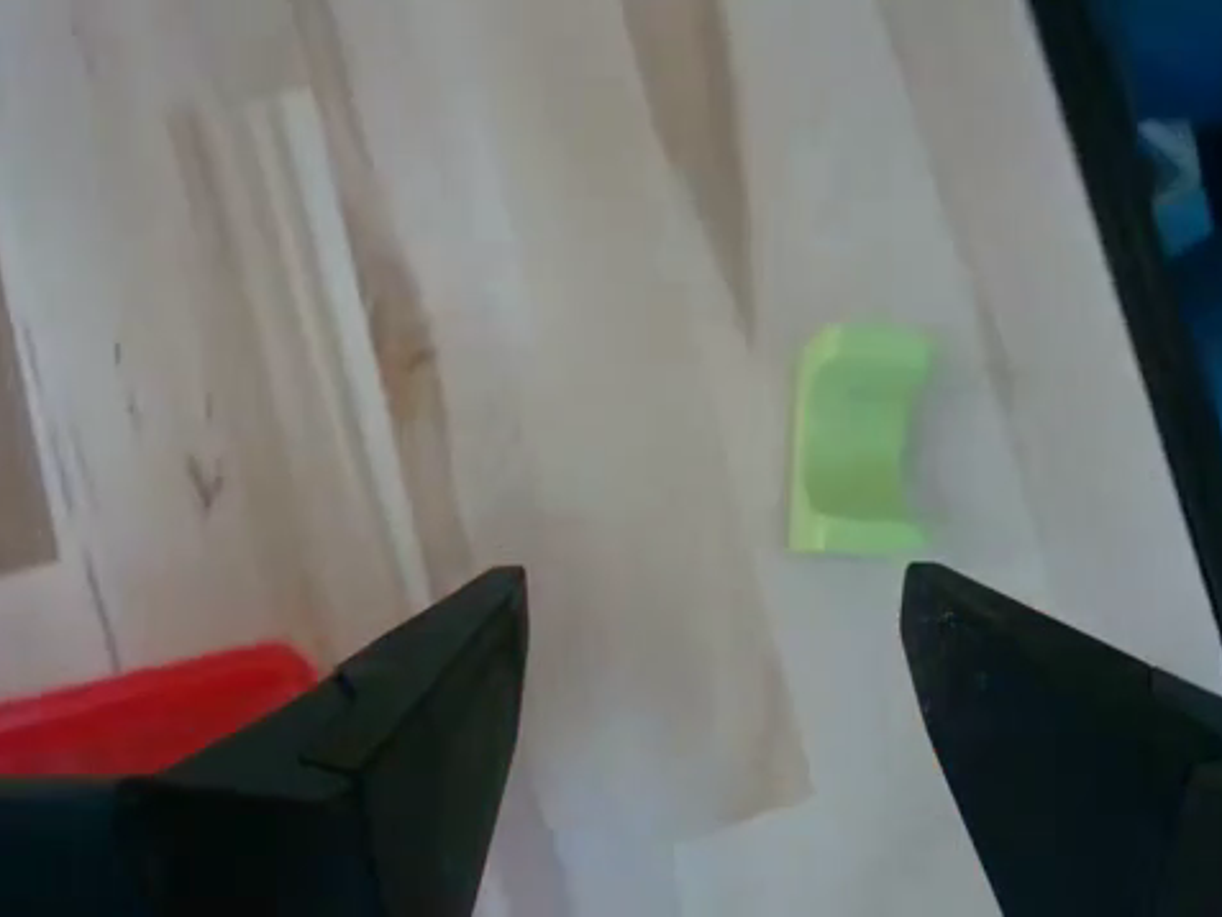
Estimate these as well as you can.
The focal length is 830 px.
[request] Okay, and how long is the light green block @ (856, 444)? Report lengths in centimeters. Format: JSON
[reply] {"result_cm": 6.2}
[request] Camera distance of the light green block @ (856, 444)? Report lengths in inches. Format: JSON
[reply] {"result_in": 9.6}
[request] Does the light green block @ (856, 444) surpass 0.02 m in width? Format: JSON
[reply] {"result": true}
